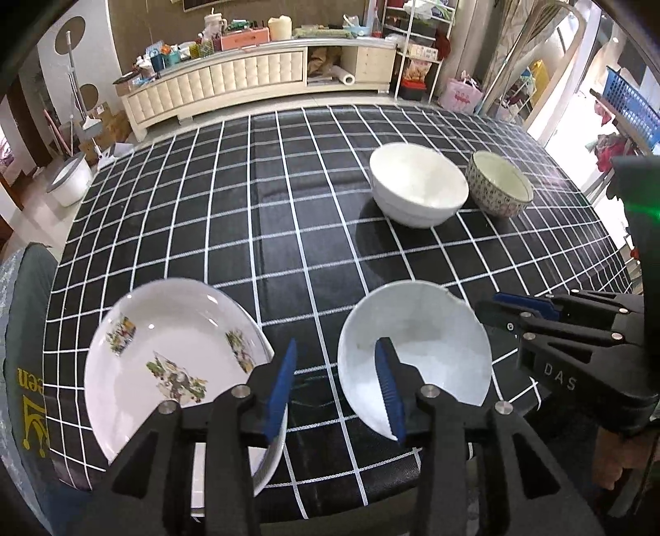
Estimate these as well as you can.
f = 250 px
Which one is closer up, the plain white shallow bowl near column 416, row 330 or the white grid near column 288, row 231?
the plain white shallow bowl

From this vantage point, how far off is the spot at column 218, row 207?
around 271 millimetres

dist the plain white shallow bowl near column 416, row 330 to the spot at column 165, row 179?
around 382 millimetres

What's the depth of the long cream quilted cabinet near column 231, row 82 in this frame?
around 1045 millimetres

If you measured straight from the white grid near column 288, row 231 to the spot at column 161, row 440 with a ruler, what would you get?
around 230 millimetres

